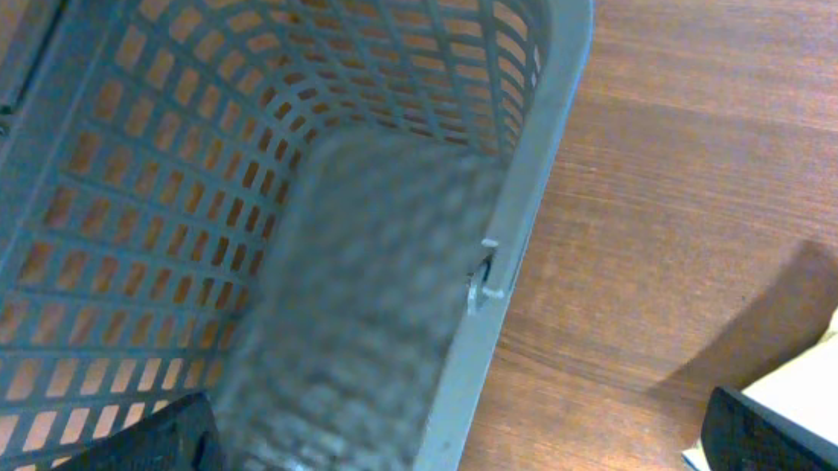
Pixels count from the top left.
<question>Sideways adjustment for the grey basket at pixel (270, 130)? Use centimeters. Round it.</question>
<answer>18 centimeters left</answer>
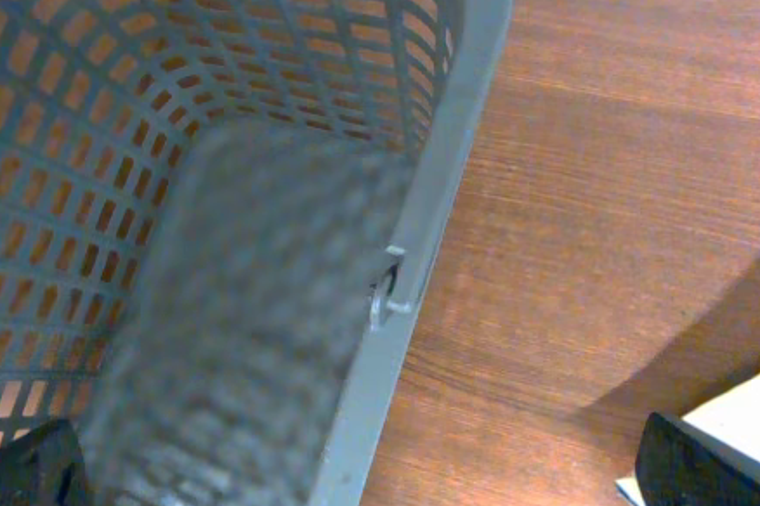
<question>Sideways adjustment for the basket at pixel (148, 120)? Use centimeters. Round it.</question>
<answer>17 centimeters left</answer>
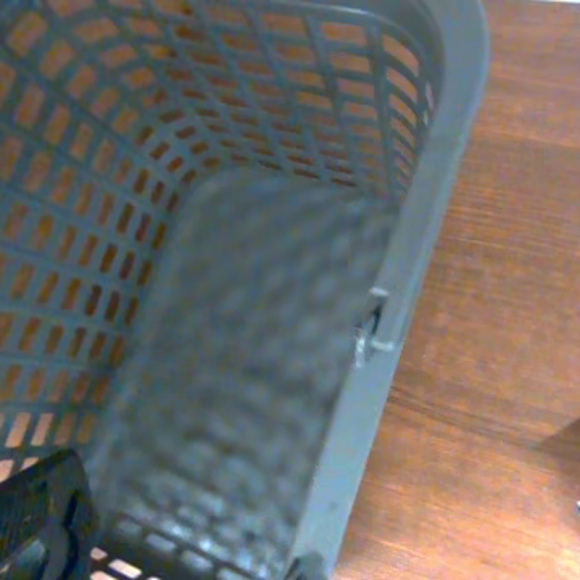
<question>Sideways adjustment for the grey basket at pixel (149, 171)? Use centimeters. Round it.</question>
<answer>18 centimeters left</answer>
